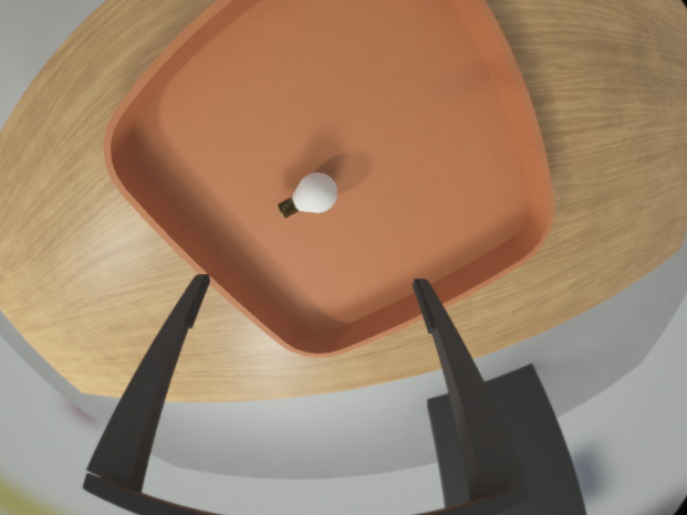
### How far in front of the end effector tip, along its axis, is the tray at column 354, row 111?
118 millimeters

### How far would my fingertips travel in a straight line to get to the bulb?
86 millimeters

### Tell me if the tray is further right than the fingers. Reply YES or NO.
YES

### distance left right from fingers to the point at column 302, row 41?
8 millimeters left

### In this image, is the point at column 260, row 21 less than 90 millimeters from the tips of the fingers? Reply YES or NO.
NO

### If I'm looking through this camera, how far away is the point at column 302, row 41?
159 millimeters

